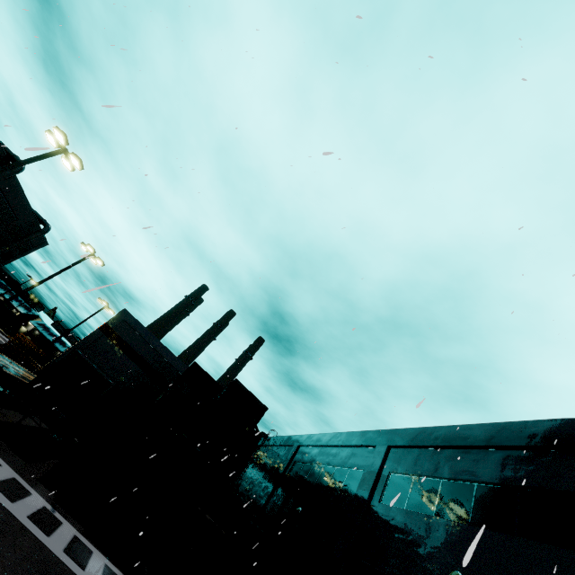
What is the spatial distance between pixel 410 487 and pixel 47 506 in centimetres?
1398

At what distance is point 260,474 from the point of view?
2633cm

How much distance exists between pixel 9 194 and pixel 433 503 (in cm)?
5909

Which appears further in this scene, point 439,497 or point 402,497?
point 402,497

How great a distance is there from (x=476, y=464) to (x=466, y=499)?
4.23 feet

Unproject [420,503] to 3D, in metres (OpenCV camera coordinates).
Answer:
(5.40, 8.81, 11.72)

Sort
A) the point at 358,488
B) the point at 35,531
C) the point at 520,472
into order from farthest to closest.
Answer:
the point at 358,488 > the point at 520,472 > the point at 35,531

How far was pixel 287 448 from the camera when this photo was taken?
84.8ft

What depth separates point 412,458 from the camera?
13578 millimetres

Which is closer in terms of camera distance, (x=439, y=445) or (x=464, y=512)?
(x=464, y=512)

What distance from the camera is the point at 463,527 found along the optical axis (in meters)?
9.66

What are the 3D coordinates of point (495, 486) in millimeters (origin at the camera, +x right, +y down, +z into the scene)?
(7167, 6857, 9906)

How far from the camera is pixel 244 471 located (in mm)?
29516

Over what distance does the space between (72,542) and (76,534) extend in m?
0.91

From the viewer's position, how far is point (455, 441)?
477 inches

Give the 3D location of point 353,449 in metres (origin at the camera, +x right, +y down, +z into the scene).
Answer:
(4.10, 10.07, 17.86)

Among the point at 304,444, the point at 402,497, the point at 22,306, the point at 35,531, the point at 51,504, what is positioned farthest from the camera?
the point at 22,306

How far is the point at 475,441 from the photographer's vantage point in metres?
11.4

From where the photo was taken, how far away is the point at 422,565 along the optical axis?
978cm

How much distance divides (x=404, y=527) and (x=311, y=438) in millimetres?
12377

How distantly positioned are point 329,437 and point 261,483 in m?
8.83

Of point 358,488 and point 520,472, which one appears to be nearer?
point 520,472

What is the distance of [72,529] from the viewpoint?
9.83 metres
